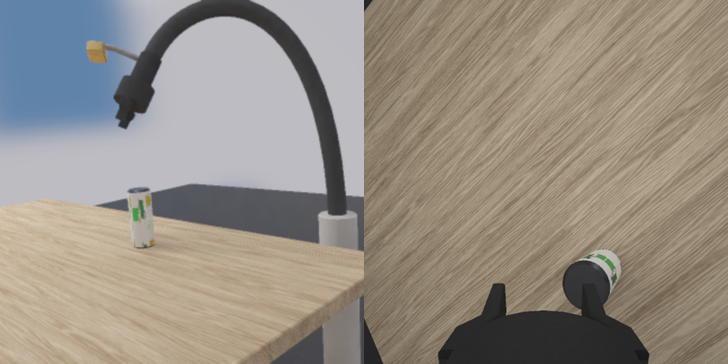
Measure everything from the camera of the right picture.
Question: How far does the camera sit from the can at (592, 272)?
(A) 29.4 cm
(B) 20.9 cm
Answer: A

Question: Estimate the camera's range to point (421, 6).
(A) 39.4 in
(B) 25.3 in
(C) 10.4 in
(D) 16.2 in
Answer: B

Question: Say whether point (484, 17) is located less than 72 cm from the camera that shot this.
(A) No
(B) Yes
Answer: B

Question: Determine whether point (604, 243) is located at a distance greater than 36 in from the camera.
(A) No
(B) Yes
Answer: A

